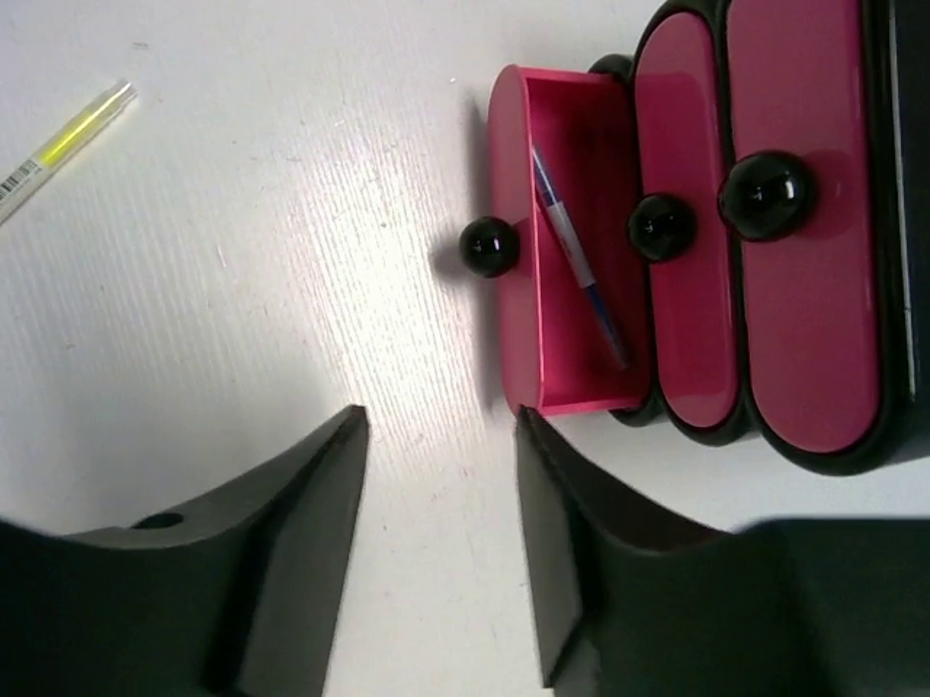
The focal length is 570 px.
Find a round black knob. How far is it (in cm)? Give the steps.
Location: (767, 193)
Edge pixels: (767, 153), (767, 240)
Apparent span = 240 - 153 = 87 px
Real span ~ 2.8 cm
Distance from the camera = focal length * real span / apparent span = 570 * 2.8 / 87 = 18.3 cm
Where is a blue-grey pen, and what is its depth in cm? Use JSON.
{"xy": [579, 262], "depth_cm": 31.3}
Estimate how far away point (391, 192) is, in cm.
30.3
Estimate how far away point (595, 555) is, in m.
0.067
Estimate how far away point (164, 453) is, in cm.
27.2
